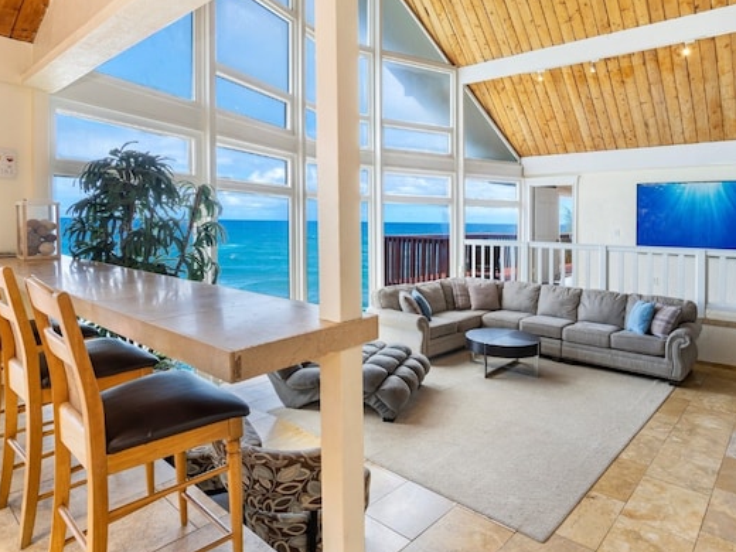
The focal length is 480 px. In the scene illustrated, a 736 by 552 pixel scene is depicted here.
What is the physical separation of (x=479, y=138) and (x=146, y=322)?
7727 mm

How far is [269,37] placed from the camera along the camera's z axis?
18.3 feet

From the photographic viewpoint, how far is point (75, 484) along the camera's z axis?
72.8 inches

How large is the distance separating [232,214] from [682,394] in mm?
4870

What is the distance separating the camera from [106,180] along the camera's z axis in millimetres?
3514

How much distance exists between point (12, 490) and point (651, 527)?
319 cm

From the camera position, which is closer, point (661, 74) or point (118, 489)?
point (118, 489)

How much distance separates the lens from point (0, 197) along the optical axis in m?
3.60

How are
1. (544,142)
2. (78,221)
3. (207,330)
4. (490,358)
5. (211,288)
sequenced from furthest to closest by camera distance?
(544,142), (490,358), (78,221), (211,288), (207,330)

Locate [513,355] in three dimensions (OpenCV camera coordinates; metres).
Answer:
(1.44, 0.79, 4.66)

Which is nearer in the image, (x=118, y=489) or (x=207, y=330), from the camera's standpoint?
(x=207, y=330)

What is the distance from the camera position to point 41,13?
3440 mm

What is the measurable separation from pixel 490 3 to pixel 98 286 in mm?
6445

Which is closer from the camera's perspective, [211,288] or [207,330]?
[207,330]

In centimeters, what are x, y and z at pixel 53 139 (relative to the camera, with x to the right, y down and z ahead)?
(-239, -104, 382)

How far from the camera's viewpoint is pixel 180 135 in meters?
4.65

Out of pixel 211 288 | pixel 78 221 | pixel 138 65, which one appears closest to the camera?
pixel 211 288

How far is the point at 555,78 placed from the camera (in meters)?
7.01

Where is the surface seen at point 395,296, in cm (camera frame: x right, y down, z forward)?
(35, 26, 595)

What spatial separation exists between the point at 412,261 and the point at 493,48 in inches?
135

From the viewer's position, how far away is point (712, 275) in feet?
22.0

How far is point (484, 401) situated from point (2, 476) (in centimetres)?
338

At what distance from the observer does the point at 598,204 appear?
7865mm
